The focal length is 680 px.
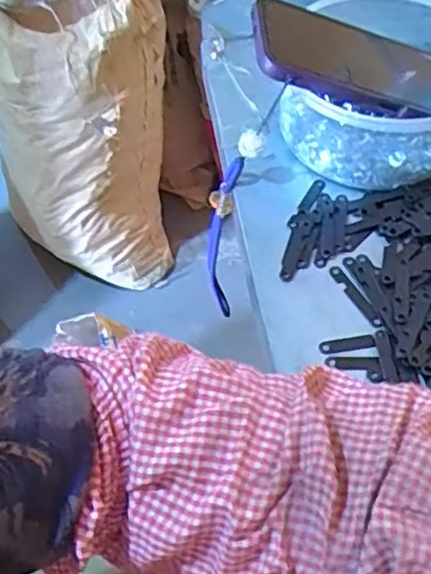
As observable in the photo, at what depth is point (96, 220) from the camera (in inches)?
52.86

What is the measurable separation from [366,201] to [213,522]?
26.9 cm

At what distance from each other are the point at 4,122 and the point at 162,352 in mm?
1002

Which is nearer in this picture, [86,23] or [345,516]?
[345,516]

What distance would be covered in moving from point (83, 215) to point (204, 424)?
3.456 ft

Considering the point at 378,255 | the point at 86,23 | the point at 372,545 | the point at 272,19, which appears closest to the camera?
the point at 372,545

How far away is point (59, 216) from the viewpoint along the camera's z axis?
4.230 ft

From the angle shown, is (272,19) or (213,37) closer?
(272,19)

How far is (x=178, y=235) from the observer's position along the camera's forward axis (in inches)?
62.59

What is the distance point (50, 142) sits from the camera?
1.210 meters

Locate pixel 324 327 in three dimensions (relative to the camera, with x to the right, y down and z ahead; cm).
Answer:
(6.7, 2.5, 41.6)

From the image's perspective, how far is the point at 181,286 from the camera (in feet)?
4.917

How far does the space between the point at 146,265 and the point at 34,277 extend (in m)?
0.259

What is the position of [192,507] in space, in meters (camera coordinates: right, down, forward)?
(-0.011, 0.100, 0.305)

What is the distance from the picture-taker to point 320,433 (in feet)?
0.978

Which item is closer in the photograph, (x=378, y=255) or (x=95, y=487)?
(x=95, y=487)

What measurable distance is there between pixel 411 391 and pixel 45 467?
17.6 centimetres

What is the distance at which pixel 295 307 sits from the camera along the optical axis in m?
0.431

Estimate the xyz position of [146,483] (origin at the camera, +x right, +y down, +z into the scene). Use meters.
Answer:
(-0.032, 0.090, 0.306)

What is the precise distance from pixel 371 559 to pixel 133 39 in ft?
3.394

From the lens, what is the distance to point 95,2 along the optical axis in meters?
1.082

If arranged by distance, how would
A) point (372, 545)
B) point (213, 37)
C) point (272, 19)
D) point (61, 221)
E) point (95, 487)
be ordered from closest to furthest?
point (372, 545)
point (95, 487)
point (272, 19)
point (213, 37)
point (61, 221)

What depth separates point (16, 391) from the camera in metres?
0.287
